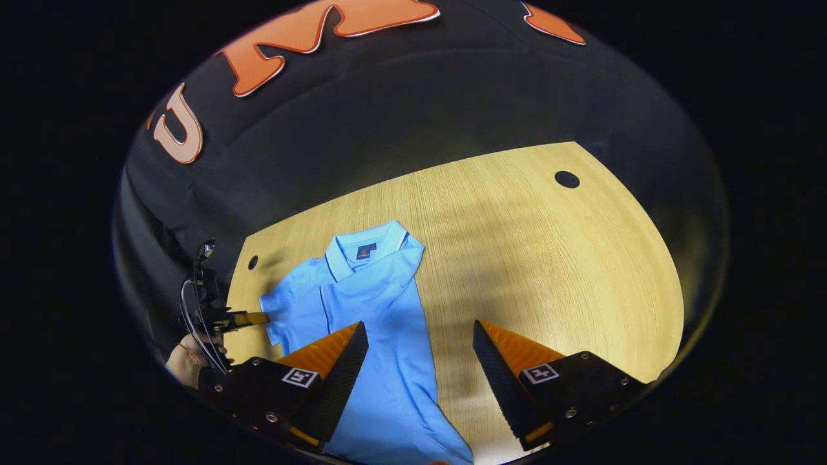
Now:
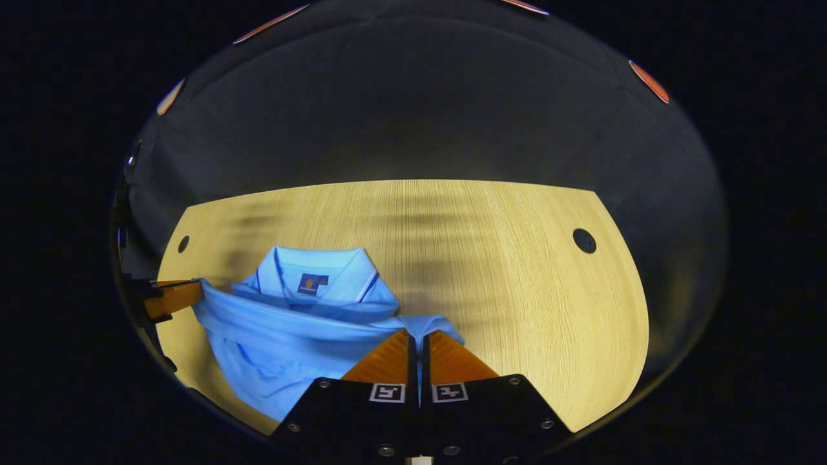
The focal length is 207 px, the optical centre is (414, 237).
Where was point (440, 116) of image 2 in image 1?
[417, 122]
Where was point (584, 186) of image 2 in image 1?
[563, 139]
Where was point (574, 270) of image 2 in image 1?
[560, 202]
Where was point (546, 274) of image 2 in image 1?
[534, 209]
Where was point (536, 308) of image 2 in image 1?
[529, 234]
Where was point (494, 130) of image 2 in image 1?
[458, 119]
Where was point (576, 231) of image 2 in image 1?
[557, 174]
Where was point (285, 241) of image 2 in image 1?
[342, 232]
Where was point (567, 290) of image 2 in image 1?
[556, 218]
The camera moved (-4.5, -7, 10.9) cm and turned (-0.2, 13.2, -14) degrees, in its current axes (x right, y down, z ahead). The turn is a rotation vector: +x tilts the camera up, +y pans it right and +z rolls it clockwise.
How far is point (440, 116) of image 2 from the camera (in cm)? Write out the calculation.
Same point in image 1: (417, 122)
Lens distortion: too large to triangulate
Depth ≈ 22.1 cm
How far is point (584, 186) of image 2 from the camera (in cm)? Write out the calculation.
Same point in image 1: (563, 139)
Lens distortion: too large to triangulate
Depth ≈ 34.1 cm
